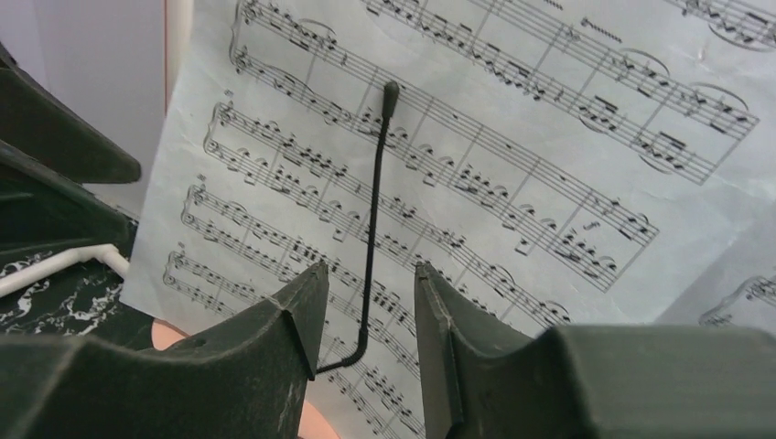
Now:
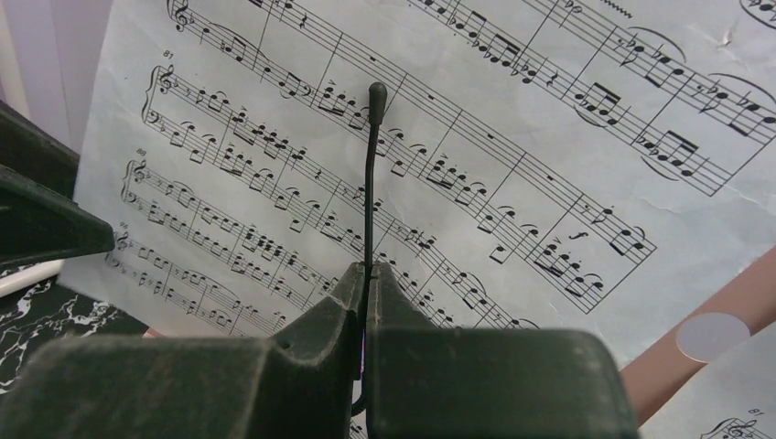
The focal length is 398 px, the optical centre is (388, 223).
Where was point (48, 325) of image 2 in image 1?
[50, 321]
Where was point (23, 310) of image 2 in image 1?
[24, 308]
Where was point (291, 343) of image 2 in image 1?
on the gripper
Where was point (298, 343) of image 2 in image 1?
on the gripper
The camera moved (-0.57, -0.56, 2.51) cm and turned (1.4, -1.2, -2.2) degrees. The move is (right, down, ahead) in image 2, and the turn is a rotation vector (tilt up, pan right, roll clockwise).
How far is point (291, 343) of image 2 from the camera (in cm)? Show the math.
Match in image 1: it moves with the camera, so can't triangulate
Depth by eye ≈ 7.4 cm
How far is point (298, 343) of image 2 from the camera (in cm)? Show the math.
Match in image 1: it moves with the camera, so can't triangulate
Depth by eye ≈ 7.4 cm
